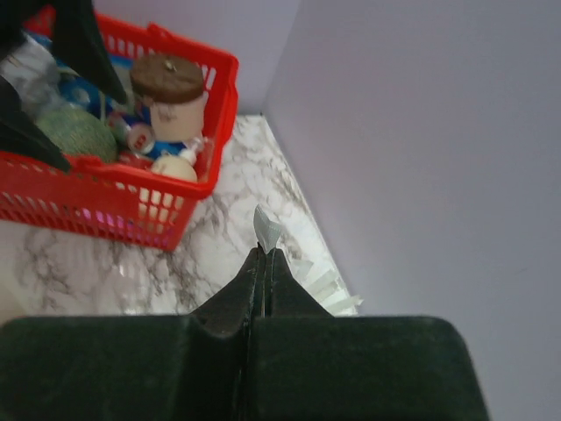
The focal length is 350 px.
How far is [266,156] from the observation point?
84.5cm

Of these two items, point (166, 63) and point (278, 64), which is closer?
point (166, 63)

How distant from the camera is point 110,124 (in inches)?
22.40

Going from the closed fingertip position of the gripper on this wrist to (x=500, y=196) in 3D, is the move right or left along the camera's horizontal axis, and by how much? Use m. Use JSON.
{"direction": "right", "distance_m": 0.280}

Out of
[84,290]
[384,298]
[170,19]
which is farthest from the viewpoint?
[170,19]

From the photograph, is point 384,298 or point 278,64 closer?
point 384,298

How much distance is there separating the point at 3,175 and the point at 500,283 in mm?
651

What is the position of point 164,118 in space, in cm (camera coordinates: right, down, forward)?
(-19.8, -15.6, 57.2)

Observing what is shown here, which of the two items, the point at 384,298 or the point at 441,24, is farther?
the point at 384,298

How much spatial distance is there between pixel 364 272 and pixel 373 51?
402 millimetres

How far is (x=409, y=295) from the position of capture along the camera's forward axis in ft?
1.888

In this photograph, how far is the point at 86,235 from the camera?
0.583 m

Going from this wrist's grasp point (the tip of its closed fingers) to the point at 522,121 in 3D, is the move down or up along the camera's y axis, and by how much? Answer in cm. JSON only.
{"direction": "up", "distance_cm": 12.6}

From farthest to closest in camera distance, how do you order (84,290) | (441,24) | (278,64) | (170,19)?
(278,64), (170,19), (84,290), (441,24)

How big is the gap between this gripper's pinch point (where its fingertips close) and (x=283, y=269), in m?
0.031

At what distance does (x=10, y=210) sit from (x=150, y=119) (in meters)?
0.253

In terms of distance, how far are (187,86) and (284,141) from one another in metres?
0.376

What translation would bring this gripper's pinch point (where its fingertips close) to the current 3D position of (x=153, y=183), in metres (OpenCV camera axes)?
(-0.150, -0.054, 0.265)

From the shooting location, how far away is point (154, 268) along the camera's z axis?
598 millimetres

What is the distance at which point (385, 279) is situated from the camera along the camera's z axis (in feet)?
2.039

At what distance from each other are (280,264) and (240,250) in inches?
22.07

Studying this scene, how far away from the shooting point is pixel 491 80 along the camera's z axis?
1.392ft

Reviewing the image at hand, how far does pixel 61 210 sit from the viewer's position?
1.665 ft

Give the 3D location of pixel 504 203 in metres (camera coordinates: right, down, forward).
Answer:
(0.276, -0.012, 0.425)

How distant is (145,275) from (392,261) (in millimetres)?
428

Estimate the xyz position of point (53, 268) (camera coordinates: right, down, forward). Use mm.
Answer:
(-365, 90, 541)

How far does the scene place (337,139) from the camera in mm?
699
